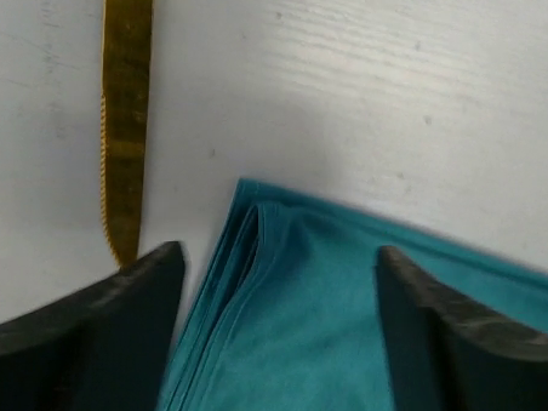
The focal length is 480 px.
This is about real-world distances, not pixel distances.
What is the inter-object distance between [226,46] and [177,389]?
14.2cm

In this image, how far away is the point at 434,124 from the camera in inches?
6.95

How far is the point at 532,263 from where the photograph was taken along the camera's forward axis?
0.20 metres

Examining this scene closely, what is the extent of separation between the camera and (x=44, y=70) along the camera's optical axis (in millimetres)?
163

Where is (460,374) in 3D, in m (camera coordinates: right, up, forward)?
(0.028, -0.026, 0.071)

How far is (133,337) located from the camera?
0.354 feet

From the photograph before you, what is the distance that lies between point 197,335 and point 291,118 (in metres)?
0.10

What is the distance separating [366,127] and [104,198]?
100mm

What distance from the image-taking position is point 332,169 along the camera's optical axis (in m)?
0.18

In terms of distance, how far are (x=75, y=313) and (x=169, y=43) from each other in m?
0.10

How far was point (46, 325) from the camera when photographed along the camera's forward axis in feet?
0.28

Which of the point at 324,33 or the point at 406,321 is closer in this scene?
the point at 406,321

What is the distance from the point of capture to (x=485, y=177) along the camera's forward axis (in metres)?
0.18

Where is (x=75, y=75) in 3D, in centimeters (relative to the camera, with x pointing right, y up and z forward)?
(-6.7, 4.4, 16.4)

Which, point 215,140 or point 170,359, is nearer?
point 215,140

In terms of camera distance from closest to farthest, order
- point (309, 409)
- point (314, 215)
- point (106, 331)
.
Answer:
point (106, 331)
point (314, 215)
point (309, 409)

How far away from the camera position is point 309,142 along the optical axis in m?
0.18

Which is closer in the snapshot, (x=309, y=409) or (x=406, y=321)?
(x=406, y=321)

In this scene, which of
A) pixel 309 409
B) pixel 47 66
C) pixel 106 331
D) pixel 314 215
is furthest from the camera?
pixel 309 409

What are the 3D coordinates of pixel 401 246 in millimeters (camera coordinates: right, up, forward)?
(52, -17, 190)

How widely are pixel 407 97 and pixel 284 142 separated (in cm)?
4.8

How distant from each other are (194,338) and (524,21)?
17.6 cm

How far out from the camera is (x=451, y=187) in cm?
18.5
